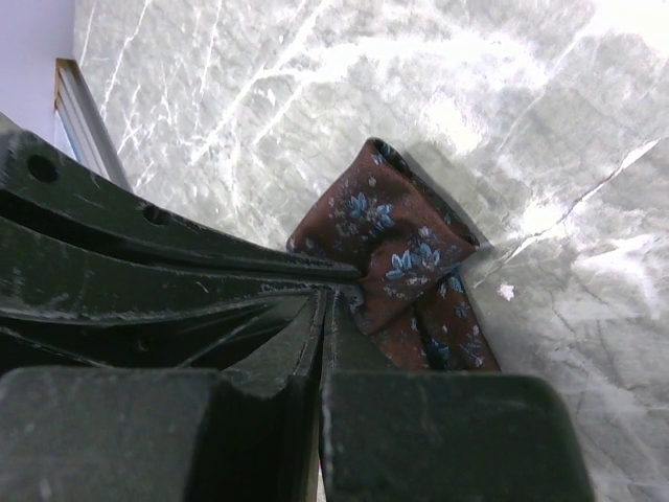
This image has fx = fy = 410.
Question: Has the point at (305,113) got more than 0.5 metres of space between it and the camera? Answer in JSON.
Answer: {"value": false}

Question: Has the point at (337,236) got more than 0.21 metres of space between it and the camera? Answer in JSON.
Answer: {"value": false}

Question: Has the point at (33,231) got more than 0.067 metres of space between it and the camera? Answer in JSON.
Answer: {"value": true}

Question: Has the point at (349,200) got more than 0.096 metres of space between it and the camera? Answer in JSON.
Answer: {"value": true}

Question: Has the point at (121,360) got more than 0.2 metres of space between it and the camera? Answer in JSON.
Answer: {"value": false}

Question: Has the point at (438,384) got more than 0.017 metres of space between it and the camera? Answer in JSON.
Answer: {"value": true}

